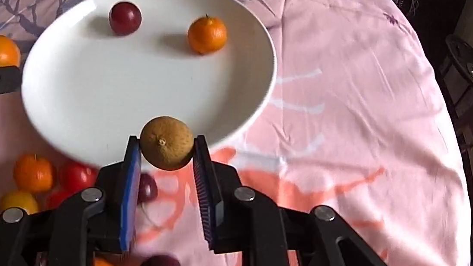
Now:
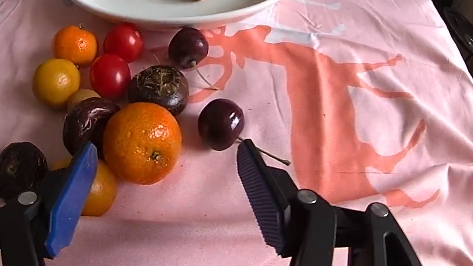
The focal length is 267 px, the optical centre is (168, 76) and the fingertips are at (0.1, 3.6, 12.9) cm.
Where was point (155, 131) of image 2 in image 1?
out of view
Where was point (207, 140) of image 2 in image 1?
out of view
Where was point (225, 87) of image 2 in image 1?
[174, 227]
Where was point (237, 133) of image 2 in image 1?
out of view
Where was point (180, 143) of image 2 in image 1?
out of view
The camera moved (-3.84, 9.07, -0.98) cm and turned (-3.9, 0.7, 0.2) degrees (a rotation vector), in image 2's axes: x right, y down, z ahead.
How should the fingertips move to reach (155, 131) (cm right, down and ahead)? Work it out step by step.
In image 1: out of view, so can't triangulate
Depth by eye: about 13.4 cm
Right of the camera = (x - centre x) * depth / focal length = (155 - 168) * 13.4 / 267 = -0.7 cm
Down from the camera = (y - centre y) * depth / focal length = (131 - 76) * 13.4 / 267 = 2.8 cm
From the fingertips = (right, down, depth) - fingertips = (-0.7, 2.8, 13.4) - (0.1, 3.6, 12.9) = (-0.8, -0.8, 0.5) cm
Between the fingers? maybe
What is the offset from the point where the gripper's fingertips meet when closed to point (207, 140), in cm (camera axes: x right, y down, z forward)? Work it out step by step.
In image 1: out of view, so can't triangulate
Depth by eye: about 15.2 cm
Right of the camera = (x - centre x) * depth / focal length = (207 - 168) * 15.2 / 267 = 2.2 cm
Down from the camera = (y - centre y) * depth / focal length = (140 - 76) * 15.2 / 267 = 3.6 cm
From the fingertips = (right, down, depth) - fingertips = (2.2, 3.6, 15.2) - (0.1, 3.6, 12.9) = (2.1, 0.0, 2.3) cm
Between the fingers? no
